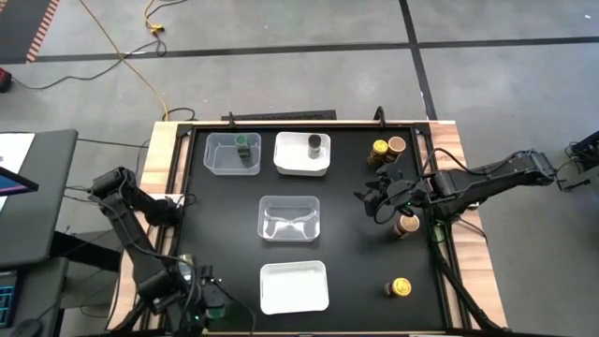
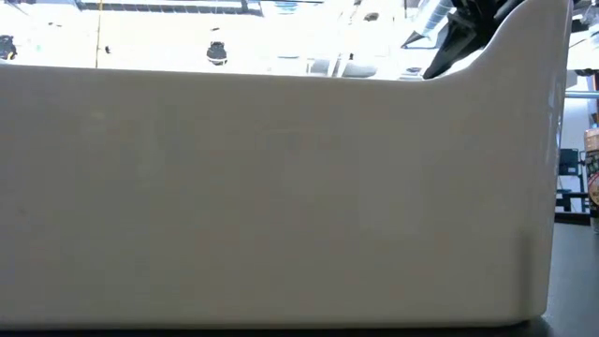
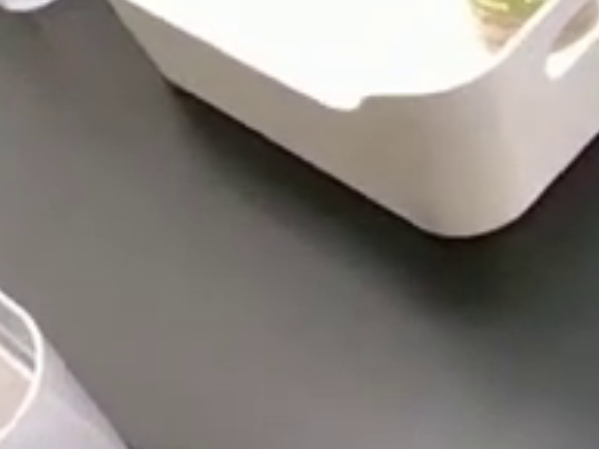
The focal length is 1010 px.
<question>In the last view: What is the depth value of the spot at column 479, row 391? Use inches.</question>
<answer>12.2 inches</answer>
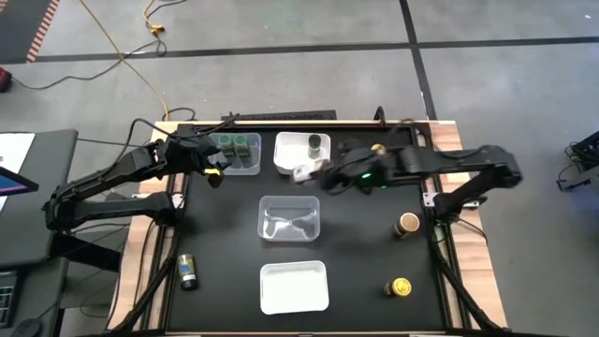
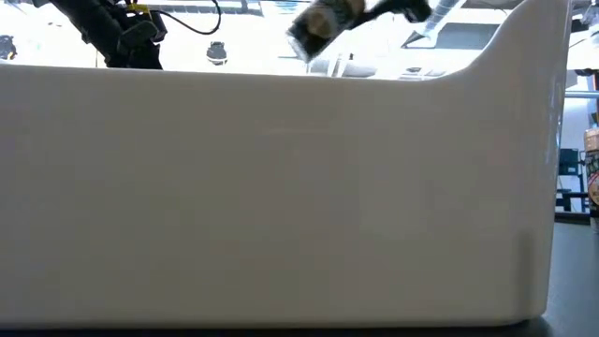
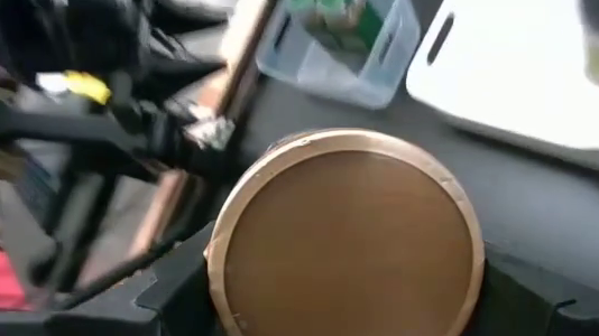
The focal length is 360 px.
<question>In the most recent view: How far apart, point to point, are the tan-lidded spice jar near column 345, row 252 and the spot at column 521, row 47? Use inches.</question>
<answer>15.4 inches</answer>
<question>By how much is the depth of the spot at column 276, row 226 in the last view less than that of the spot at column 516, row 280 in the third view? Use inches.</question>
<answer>9.8 inches</answer>
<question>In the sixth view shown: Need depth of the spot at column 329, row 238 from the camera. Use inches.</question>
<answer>3.1 inches</answer>
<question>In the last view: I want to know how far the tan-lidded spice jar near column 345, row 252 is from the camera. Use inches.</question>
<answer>3.2 inches</answer>
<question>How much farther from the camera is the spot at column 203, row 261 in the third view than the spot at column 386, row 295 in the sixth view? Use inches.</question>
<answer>11.3 inches</answer>
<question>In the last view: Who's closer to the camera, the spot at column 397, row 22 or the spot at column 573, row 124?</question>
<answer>the spot at column 573, row 124</answer>
